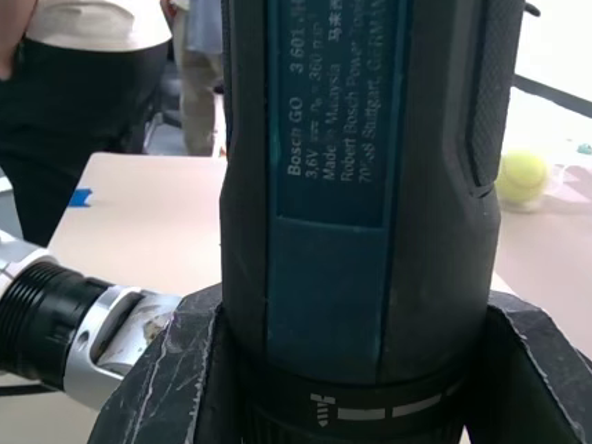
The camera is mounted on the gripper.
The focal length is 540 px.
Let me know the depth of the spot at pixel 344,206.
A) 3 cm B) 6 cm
B
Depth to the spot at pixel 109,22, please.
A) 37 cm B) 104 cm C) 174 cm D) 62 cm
B
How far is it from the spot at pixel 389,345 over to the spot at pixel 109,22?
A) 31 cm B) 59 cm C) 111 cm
C
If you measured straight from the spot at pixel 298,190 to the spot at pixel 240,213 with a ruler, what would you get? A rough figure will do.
1 cm
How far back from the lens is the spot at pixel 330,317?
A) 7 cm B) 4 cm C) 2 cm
A
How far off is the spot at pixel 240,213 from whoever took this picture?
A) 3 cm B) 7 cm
B
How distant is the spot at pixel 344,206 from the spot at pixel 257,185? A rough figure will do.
1 cm
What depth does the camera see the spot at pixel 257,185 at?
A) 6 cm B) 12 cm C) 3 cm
A
